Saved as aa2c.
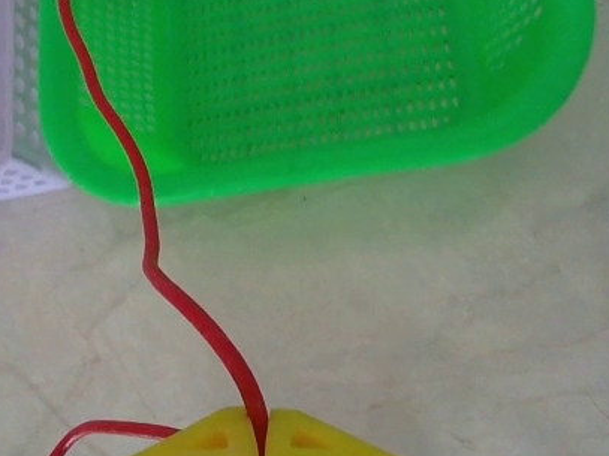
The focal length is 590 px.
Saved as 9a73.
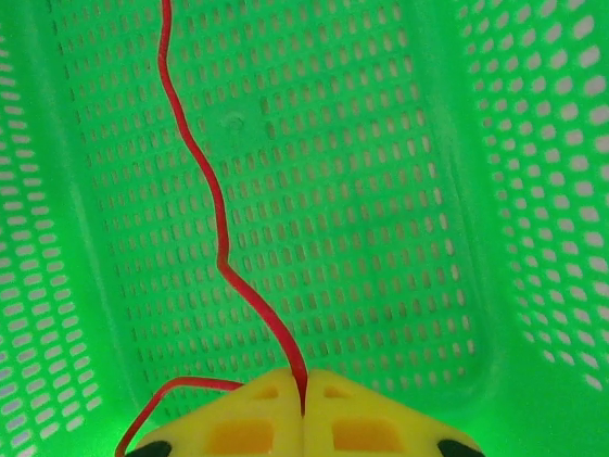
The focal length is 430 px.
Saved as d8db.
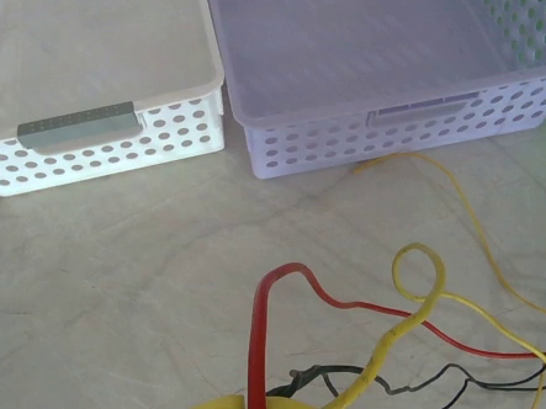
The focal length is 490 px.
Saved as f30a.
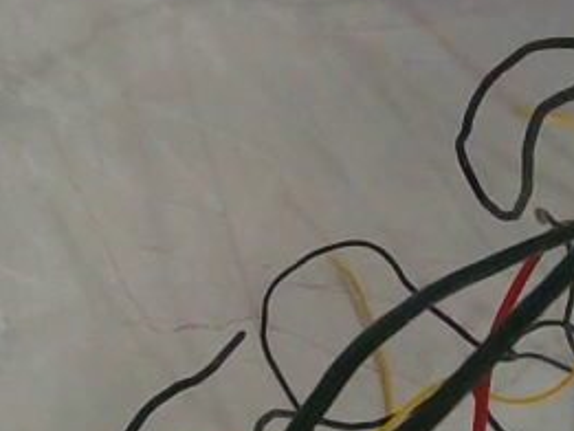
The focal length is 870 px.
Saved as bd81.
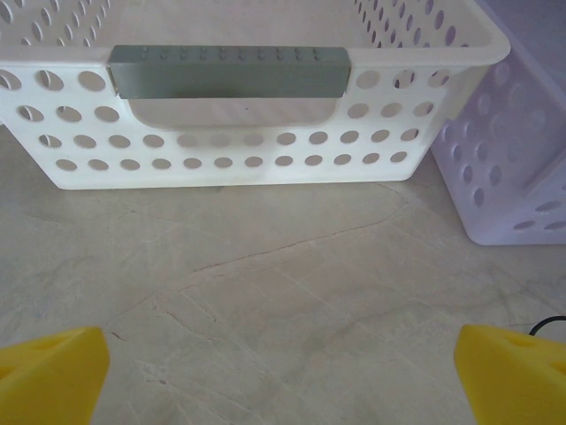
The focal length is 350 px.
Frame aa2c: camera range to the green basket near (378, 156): 25.9 cm
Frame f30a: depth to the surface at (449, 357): 30.4 cm
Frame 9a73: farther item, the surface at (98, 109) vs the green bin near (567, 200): the surface at (98, 109)
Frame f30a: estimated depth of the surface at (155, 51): 30.6 cm
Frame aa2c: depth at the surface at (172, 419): 34.9 cm
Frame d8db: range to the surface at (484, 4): 45.6 cm
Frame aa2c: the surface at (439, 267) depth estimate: 33.9 cm
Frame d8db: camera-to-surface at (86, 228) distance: 37.3 cm
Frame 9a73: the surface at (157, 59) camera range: 20.6 cm
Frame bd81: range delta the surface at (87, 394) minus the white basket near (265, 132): -6.4 cm
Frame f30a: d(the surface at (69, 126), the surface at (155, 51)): 4.1 cm
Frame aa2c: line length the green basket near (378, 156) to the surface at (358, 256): 10.1 cm
